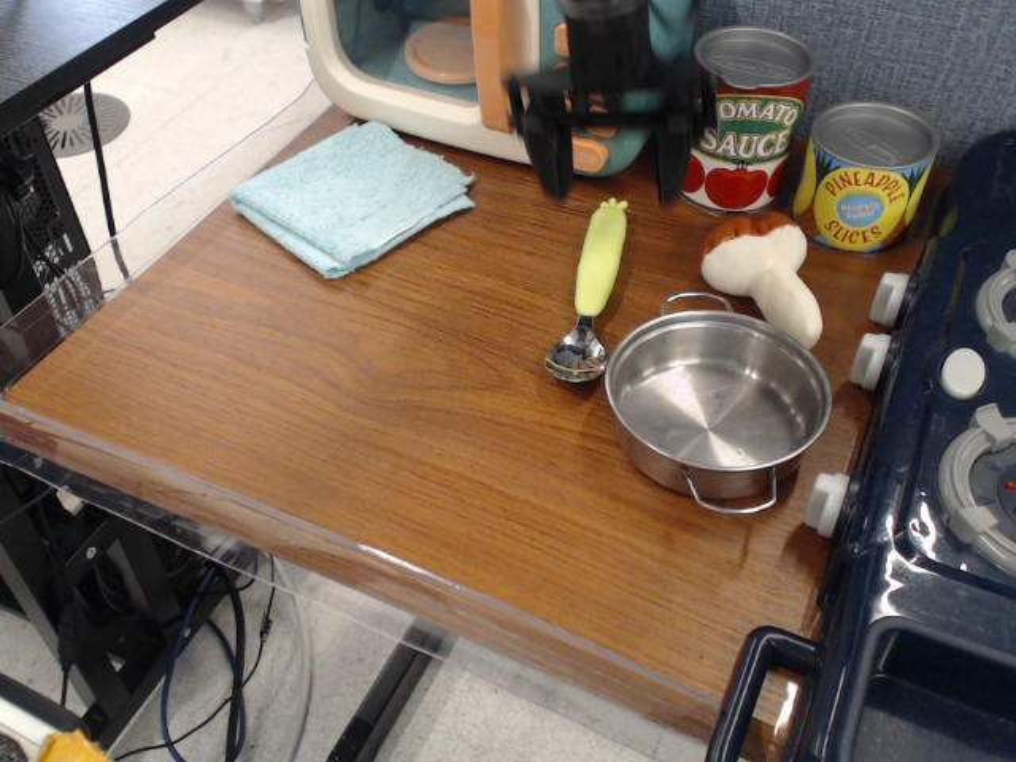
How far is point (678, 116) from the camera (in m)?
0.44
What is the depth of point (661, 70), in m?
0.44
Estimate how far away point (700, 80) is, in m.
0.43
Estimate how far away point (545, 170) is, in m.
0.48
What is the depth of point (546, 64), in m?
0.46
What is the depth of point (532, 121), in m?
0.46
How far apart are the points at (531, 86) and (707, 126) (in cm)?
8.5
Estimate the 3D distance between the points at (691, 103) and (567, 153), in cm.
7.7
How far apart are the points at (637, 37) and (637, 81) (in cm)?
1.9
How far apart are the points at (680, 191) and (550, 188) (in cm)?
6.6
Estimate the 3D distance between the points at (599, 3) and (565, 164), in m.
0.10
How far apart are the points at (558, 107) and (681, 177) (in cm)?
6.9
